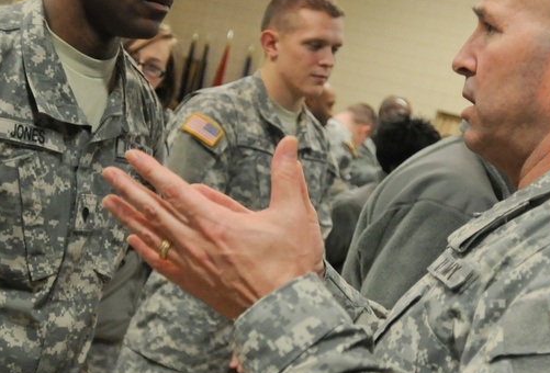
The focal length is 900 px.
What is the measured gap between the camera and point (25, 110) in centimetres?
164

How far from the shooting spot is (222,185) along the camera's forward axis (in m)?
2.86

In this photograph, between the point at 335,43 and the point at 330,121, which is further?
the point at 330,121

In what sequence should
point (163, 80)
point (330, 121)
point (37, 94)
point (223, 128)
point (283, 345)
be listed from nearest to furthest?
1. point (283, 345)
2. point (37, 94)
3. point (223, 128)
4. point (163, 80)
5. point (330, 121)

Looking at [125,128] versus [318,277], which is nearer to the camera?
[318,277]

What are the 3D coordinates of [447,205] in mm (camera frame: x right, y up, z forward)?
(363, -41, 1902)

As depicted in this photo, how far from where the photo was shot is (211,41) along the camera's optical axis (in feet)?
39.5

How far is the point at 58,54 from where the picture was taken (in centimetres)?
175

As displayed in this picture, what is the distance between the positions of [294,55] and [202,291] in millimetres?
2116

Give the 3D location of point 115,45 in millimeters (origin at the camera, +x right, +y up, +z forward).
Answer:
(-330, 292, 1852)

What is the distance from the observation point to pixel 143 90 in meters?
2.02

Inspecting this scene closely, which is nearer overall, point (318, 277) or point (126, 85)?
point (318, 277)

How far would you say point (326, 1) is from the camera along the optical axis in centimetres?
327

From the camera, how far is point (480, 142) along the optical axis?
126 centimetres

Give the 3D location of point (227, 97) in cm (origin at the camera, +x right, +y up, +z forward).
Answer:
(-16, 30, 298)

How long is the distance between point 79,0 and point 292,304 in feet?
3.28

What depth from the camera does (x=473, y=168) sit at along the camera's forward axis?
197 cm

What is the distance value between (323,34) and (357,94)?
25.0 feet

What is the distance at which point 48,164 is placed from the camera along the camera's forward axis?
1668 mm

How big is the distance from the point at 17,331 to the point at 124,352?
1.21 meters

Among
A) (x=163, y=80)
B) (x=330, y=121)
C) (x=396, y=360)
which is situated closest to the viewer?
(x=396, y=360)

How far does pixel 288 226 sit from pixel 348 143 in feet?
13.1

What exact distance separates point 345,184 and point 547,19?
109 inches
